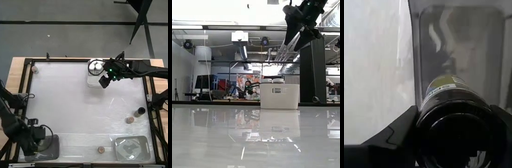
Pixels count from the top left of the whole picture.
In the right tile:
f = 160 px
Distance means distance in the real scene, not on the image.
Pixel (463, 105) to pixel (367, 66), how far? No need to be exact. around 7 inches
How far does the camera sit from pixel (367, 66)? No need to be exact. around 9 inches
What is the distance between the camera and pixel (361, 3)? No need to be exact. around 8 inches
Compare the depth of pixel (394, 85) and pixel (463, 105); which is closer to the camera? pixel (463, 105)
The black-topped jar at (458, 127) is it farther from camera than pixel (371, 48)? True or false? false
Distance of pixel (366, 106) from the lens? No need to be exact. around 9 inches
